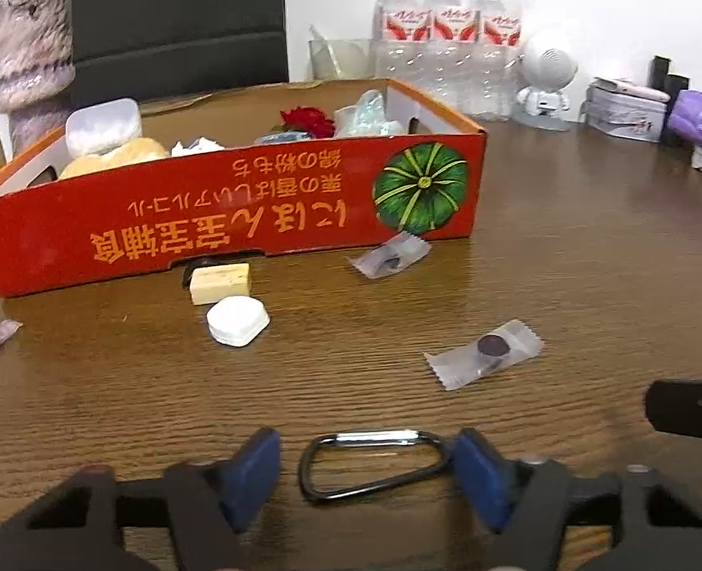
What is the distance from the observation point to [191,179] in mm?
247

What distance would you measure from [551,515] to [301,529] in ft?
0.309

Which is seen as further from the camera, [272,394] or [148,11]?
[148,11]

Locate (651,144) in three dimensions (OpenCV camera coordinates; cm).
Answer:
(43.6, -21.6, 58.0)

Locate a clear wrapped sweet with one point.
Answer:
[483,353]

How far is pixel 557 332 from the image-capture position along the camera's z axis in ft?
0.724

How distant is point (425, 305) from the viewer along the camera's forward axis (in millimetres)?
242

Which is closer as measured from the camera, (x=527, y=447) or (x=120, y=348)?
(x=527, y=447)

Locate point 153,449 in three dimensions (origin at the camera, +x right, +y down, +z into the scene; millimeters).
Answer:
(-78, 62, 167)

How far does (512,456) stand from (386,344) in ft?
0.262

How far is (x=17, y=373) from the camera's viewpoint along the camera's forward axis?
203 millimetres

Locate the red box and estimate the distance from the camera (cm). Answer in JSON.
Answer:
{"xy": [218, 228], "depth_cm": 26.8}

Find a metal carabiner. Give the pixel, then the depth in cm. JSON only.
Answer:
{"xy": [372, 465], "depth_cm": 16.1}

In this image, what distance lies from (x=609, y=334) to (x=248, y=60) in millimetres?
453

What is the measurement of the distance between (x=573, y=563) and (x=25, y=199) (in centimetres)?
31.5

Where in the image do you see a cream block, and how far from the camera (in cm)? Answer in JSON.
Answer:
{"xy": [220, 283], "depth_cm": 24.4}

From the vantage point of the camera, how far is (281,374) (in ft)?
0.664

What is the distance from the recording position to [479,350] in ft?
0.660

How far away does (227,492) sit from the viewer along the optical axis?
95 millimetres

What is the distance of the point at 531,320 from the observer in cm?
23.0

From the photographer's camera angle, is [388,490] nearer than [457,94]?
Yes
